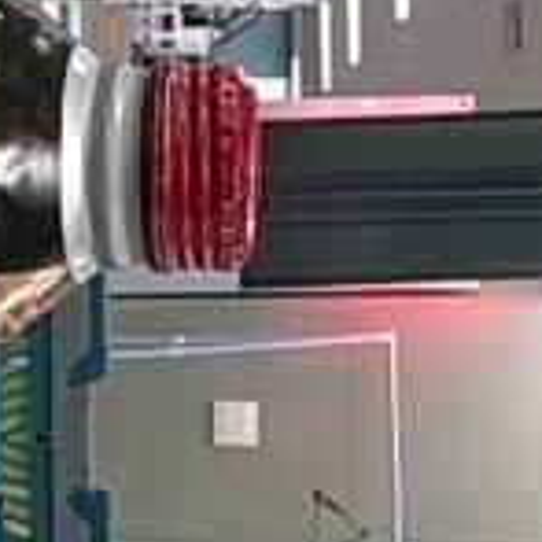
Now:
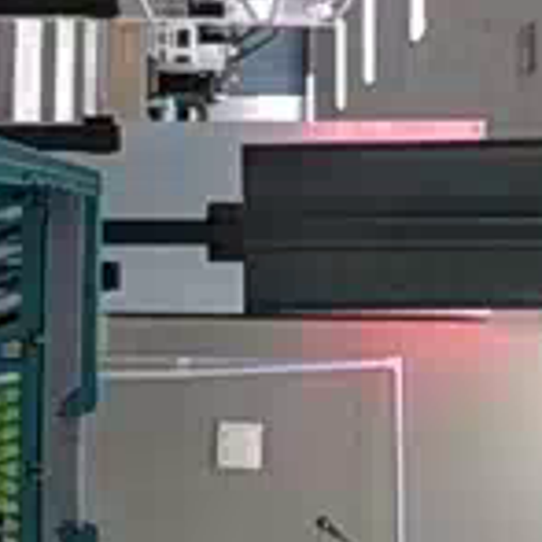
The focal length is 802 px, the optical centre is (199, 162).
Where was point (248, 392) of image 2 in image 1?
[244, 369]
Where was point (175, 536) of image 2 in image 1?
[176, 512]
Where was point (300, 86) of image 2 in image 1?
[284, 69]
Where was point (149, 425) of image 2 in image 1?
[145, 406]
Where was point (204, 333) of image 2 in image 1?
[198, 312]
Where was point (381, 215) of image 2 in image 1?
[375, 189]
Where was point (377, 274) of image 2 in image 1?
[372, 248]
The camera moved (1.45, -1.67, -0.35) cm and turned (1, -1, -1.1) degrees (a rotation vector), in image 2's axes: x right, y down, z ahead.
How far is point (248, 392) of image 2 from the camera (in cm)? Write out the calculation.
In image 1: (244, 369)
Lens distortion: small
Without the rotation = (244, 369) rotated by (-1, 1, 1.1) degrees = (254, 385)
Disparity in y = 385 - 392 = -7 px, too small to triangulate
Depth by eye: about 227.0 cm
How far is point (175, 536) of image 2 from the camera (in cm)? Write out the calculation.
In image 1: (176, 512)
Lens distortion: small
Without the rotation = (176, 512) rotated by (-1, 1, 1.1) degrees = (183, 528)
Disparity in x = 183 - 175 = 8 px, too small to triangulate
Depth by eye: about 224.9 cm
